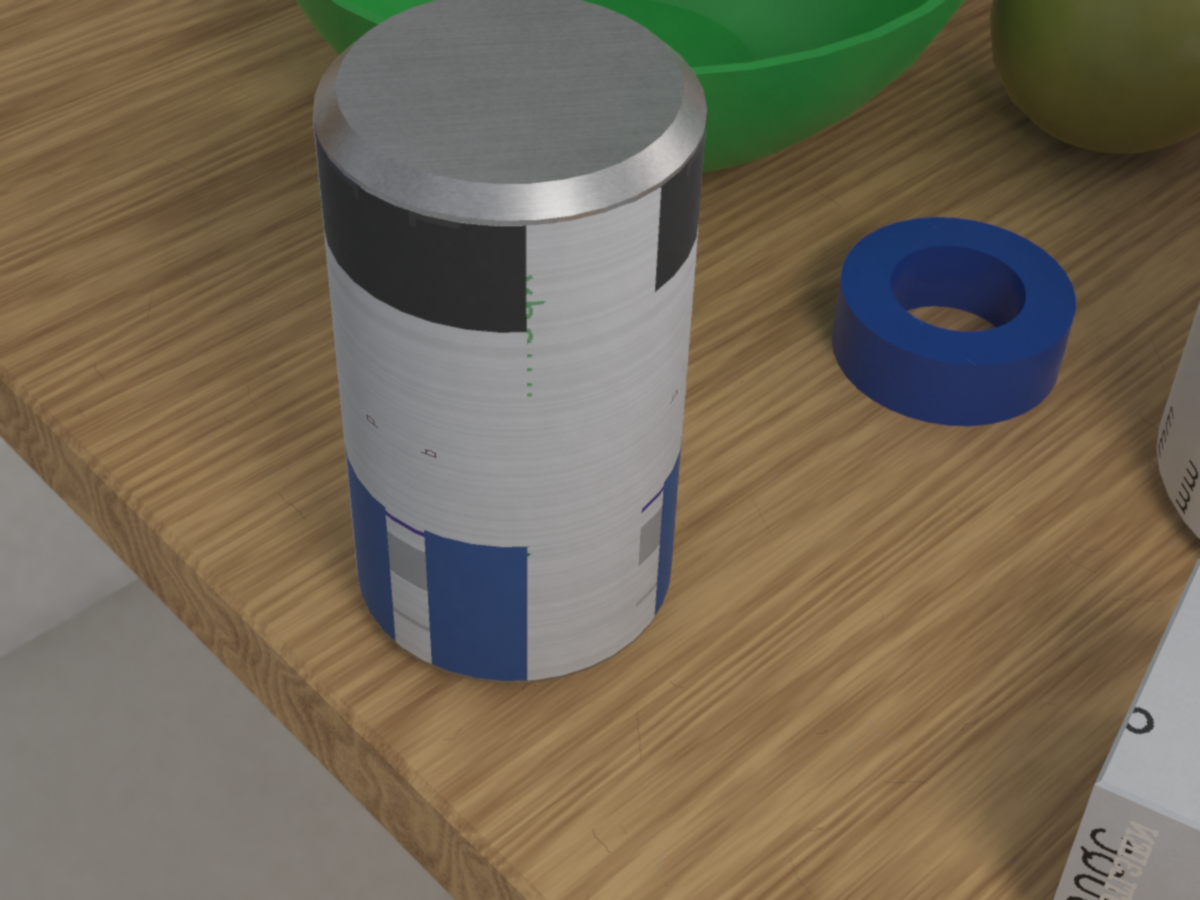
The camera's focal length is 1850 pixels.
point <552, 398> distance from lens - 31.4 cm.
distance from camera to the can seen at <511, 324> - 30.2 cm.
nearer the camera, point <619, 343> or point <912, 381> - Point <619, 343>.
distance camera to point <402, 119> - 29.9 cm.
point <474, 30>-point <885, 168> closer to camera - Point <474, 30>.
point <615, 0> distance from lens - 55.5 cm.
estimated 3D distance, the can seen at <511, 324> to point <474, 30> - 5.5 cm.
